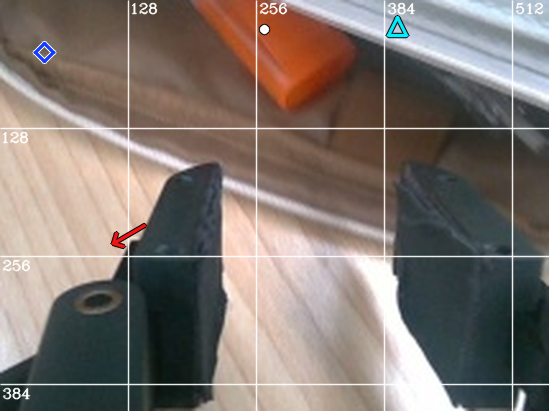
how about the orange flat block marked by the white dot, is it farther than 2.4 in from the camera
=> yes
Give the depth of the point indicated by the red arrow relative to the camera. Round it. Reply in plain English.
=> The depth is 6 in.
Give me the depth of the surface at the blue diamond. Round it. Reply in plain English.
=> Its depth is about 6 in.
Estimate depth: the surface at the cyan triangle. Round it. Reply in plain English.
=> The camera is 4 in from the surface at the cyan triangle.
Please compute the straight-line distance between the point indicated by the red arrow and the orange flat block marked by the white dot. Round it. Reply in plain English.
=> Approximately 3 in.
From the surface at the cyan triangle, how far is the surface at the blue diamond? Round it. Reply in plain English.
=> About 4 in, straight-line.
